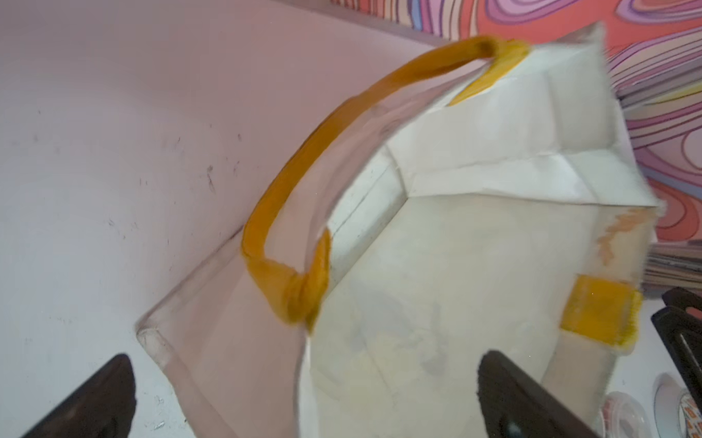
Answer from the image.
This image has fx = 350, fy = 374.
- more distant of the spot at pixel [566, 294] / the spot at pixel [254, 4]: spot at pixel [254, 4]
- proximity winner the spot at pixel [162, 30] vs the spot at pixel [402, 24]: spot at pixel [162, 30]
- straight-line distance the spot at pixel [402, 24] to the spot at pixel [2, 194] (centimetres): 51
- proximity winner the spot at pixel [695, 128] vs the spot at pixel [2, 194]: spot at pixel [2, 194]
